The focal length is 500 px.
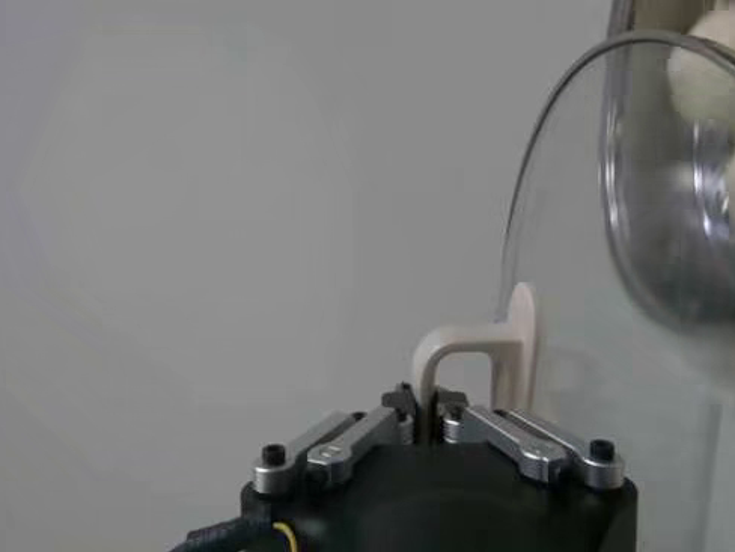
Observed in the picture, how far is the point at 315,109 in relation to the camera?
1.869 feet

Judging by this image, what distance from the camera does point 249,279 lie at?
24.25 inches

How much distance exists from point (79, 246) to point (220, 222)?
187 millimetres

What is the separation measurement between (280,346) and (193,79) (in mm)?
329

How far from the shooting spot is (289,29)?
558 millimetres

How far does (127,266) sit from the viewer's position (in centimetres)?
63.2

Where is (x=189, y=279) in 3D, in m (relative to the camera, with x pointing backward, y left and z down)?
(-0.626, 0.220, 0.005)

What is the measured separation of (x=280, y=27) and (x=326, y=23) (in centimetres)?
5.1

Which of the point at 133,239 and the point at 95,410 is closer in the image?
the point at 133,239

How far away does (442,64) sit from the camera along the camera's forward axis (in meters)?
0.545

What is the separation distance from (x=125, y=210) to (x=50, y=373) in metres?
0.249

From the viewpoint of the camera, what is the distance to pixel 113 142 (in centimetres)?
60.5

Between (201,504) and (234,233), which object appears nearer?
(234,233)

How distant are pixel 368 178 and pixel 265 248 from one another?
0.149 metres

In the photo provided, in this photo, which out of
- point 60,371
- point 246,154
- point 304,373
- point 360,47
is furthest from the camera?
point 60,371

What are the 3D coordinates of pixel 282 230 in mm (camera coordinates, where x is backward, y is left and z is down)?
(-600, 101, -55)

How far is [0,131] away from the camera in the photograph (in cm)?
62.5

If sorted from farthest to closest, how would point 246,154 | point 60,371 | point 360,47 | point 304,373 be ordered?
point 60,371
point 304,373
point 246,154
point 360,47

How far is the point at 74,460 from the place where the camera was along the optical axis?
69.3 cm

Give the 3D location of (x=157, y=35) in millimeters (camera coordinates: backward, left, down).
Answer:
(-576, 238, -273)

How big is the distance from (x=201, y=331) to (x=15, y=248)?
0.844 ft

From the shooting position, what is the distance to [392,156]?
570 millimetres

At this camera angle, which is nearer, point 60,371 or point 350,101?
point 350,101
